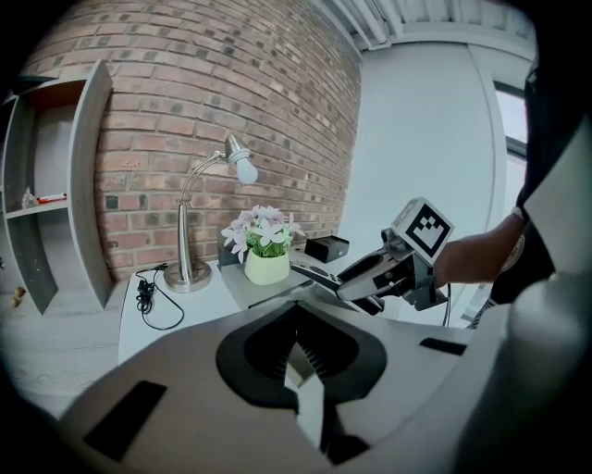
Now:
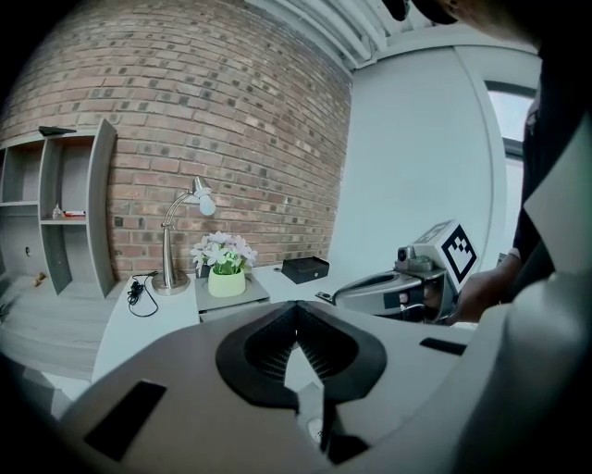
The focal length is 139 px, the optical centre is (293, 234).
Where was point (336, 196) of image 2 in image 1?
[347, 175]
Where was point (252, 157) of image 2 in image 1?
[276, 126]
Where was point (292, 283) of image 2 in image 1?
[321, 263]
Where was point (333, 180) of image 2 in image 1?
[346, 159]
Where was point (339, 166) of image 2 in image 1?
[351, 144]
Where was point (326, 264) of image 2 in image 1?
[347, 242]
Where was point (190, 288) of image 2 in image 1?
[214, 279]
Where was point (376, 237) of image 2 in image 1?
[388, 216]
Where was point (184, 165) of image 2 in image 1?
[201, 126]
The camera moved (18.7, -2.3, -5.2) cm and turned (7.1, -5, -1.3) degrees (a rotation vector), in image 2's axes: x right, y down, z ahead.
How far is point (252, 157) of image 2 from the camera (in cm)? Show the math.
Same point in image 1: (276, 126)
Lens distortion: too large to triangulate
Depth ≈ 62.0 cm
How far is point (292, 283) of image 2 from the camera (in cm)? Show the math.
Same point in image 1: (321, 263)
Lens distortion: small
Corrected for the turn = (321, 263) rotated by (-7.1, 5, 1.3) degrees = (334, 283)
Parallax in x = 334 - 292 = 42 px
Pixels from centre = 334 - 293 = 41 px
Depth = (focal length · move right - pixels from centre · move ahead) / parallax = (139 · 18.7 - 41 · (-5.2)) / 42 = (2599.3 - (-213.2)) / 42 = 2812.5 / 42 = 67.0 cm
